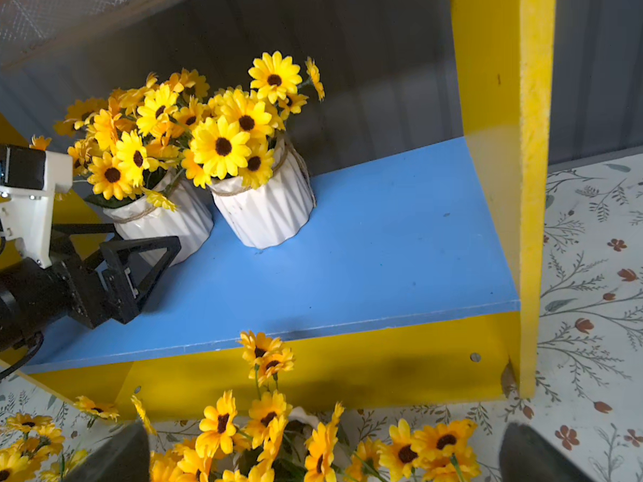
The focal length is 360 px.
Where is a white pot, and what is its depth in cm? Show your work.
Pixel: (266, 213)
Edge pixels: (230, 225), (306, 173)
Apparent span = √((306 − 230)² + (225 − 173)²) = 92 px
True span ≈ 8.9 cm
Distance = focal length × true span ÷ apparent span = 360 × 8.9 ÷ 92 = 34.8 cm
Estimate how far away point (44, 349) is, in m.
0.391
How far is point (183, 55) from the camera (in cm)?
49.8
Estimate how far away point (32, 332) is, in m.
0.308
